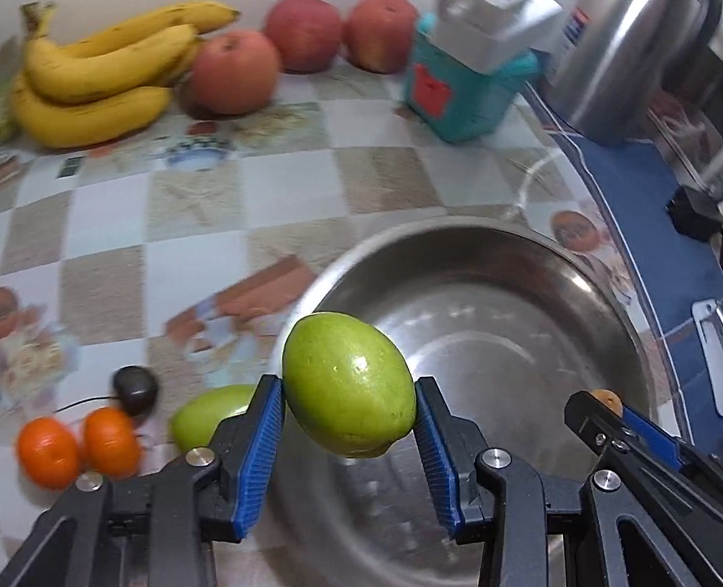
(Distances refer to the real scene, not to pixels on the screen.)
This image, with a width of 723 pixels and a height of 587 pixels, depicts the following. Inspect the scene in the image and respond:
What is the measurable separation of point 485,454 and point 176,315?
18.1 centimetres

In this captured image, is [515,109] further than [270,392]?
Yes

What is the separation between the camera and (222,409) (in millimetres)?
156

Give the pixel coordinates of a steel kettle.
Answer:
(642, 20)

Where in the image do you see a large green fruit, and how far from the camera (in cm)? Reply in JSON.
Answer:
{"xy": [346, 400], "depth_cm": 10.2}

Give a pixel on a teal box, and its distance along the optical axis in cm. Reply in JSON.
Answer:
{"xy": [468, 94], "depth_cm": 24.0}

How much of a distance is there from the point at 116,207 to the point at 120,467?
17.1 centimetres

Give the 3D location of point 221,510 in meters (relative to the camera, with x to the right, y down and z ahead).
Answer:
(-0.028, 0.045, 0.066)

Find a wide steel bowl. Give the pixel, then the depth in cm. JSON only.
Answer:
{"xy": [499, 306], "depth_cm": 23.0}

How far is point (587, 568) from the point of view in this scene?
5.2 centimetres

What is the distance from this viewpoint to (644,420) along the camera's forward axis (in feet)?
0.469

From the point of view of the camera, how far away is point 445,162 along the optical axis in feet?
0.910

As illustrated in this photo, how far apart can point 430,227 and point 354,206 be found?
0.060 m

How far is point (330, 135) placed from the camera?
0.888 ft

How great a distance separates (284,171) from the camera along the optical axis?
250mm

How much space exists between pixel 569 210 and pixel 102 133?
15.07 inches

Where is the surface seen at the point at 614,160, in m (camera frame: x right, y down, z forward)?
(0.274, -0.140, 0.328)

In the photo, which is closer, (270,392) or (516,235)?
(270,392)

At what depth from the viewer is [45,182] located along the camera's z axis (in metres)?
0.219

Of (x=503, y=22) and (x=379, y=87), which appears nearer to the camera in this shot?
(x=503, y=22)

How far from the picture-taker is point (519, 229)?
21.9 cm
